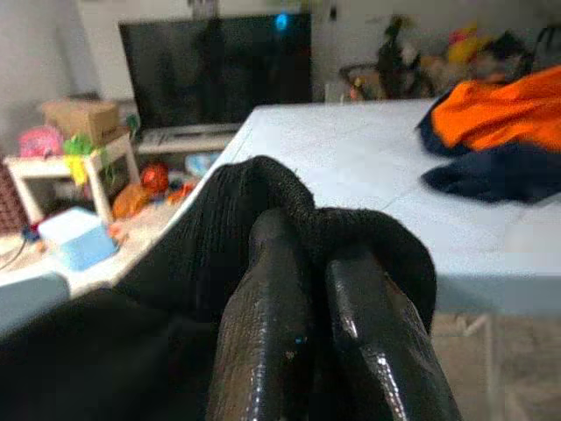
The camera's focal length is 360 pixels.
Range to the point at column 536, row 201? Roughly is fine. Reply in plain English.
In this image, the depth of the point at column 536, row 201 is roughly 15 inches.
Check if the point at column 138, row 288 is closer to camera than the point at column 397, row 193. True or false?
true
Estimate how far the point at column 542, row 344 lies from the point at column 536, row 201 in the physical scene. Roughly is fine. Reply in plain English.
The distance separating the point at column 536, row 201 and the point at column 542, row 344 is roughly 40 inches.
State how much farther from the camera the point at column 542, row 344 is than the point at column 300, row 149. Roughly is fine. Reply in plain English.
Taking the point at column 300, row 149 as the reference, the point at column 542, row 344 is farther away by 20 inches.
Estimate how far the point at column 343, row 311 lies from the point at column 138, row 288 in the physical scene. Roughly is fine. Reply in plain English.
The real-world distance between the point at column 138, row 288 and the point at column 343, row 311 is approximately 3 inches.
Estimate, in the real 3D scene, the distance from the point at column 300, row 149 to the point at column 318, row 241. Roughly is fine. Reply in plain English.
The distance from the point at column 300, row 149 to the point at column 318, row 241 is 22 inches.
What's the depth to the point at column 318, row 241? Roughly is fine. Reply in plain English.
The photo places the point at column 318, row 241 at a depth of 3 inches.
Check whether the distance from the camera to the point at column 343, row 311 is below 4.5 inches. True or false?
true
